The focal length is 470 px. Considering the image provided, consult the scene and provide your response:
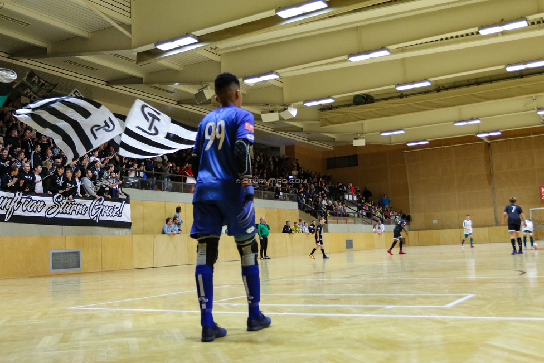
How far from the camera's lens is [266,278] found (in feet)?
30.2

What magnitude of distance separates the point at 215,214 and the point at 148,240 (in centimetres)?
1553

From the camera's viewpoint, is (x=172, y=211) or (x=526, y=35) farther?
(x=172, y=211)

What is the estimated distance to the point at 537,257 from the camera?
497 inches

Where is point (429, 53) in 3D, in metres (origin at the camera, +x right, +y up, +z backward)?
(6.01, 4.89, -18.05)

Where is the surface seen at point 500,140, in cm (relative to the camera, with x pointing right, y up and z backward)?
(1795, 319, -3709)

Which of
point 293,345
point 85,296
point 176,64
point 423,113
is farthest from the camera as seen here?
point 423,113

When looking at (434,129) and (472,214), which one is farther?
(472,214)

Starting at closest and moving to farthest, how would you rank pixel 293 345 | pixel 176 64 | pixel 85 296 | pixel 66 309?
pixel 293 345 → pixel 66 309 → pixel 85 296 → pixel 176 64

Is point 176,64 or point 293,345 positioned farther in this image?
point 176,64

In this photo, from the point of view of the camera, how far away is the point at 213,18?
43.0ft

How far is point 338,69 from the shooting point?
19922 mm

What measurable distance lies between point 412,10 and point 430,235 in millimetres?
26853

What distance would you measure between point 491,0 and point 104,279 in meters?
13.5

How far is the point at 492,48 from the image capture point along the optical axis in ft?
57.8

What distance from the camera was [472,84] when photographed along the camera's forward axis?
22859mm

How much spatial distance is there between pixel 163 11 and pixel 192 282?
847cm

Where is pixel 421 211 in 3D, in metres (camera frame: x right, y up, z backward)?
(12.61, -2.49, -39.84)

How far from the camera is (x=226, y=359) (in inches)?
105

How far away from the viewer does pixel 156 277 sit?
1134 cm

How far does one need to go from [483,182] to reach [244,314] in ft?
123

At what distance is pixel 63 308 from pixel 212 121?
3.29 meters

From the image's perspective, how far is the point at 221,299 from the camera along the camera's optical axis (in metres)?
5.80
